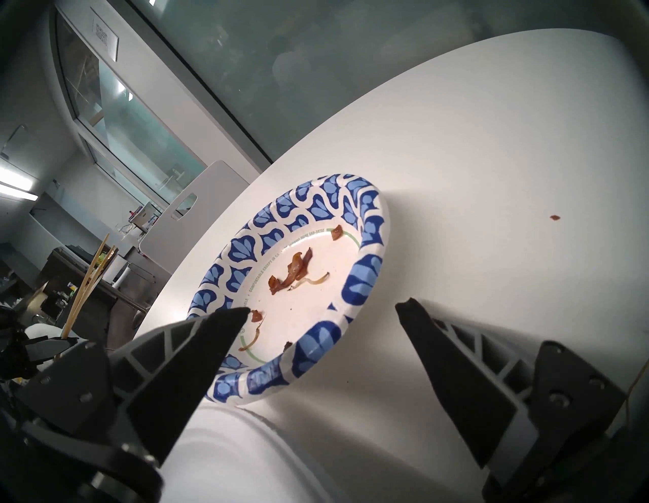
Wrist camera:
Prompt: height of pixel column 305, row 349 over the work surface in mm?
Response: It's 42 mm up.

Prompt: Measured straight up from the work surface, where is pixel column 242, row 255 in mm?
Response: Its height is 29 mm.

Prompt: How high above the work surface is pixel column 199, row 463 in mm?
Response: It's 18 mm up.

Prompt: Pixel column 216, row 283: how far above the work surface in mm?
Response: Its height is 34 mm.

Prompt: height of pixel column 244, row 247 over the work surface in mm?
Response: It's 32 mm up.

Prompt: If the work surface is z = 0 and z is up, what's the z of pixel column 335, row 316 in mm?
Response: It's 42 mm up.

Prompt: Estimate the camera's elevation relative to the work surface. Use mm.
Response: The camera is at 122 mm.

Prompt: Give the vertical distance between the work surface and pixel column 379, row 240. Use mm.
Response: Its height is 42 mm.

